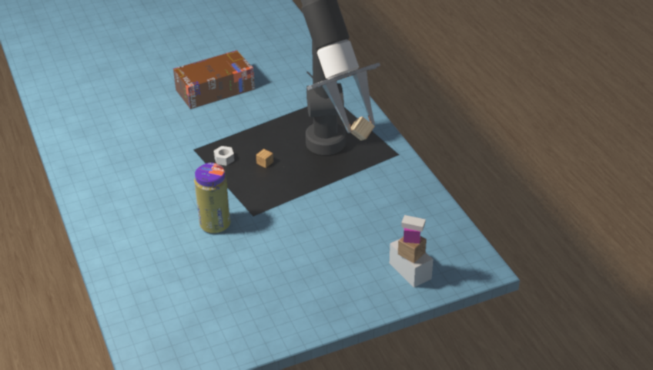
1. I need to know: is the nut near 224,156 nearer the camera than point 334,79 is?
no
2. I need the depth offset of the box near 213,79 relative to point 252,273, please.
41 centimetres
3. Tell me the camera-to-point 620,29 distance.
447 centimetres
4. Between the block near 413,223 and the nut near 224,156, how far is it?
53 centimetres
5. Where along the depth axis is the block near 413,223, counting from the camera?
189 centimetres
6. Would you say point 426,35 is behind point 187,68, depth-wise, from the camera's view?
yes
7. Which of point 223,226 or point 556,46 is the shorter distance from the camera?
point 223,226
